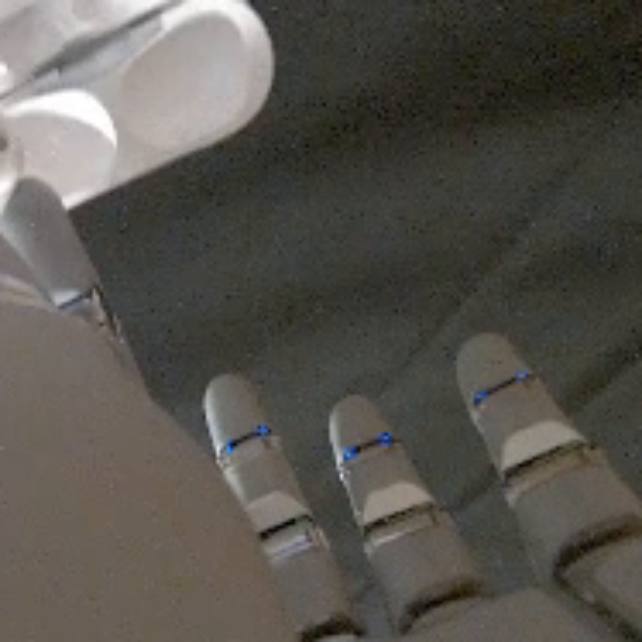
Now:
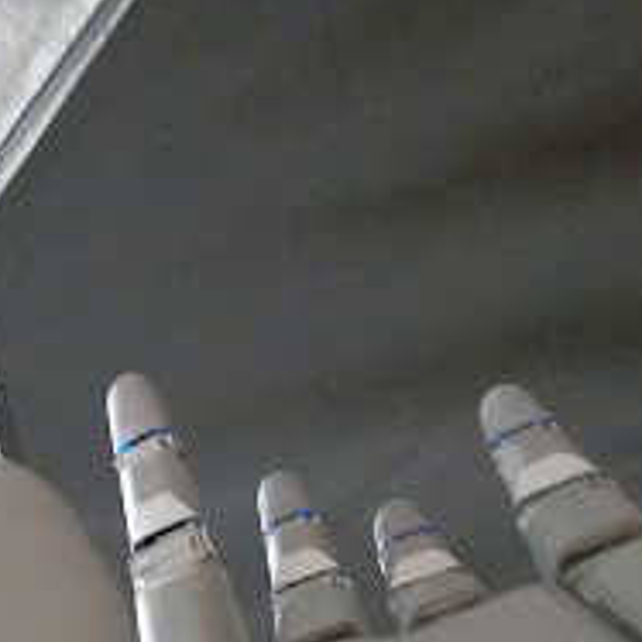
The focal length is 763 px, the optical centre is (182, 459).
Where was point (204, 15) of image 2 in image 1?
out of view
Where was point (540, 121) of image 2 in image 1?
[255, 138]
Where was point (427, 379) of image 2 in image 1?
[214, 355]
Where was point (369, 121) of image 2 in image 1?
hidden
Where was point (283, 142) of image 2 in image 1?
hidden
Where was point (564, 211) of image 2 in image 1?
[285, 212]
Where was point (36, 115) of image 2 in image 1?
out of view
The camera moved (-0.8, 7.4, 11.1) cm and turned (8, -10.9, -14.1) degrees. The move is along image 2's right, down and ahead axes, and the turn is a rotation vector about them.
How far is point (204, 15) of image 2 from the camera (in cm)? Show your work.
In image 1: out of view, so can't triangulate
Depth by eye ≈ 69.6 cm
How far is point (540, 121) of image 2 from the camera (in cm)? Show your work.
In image 1: (255, 138)
Lens distortion: small, but non-square pixels can throw off triangulation
Depth by eye ≈ 44.0 cm
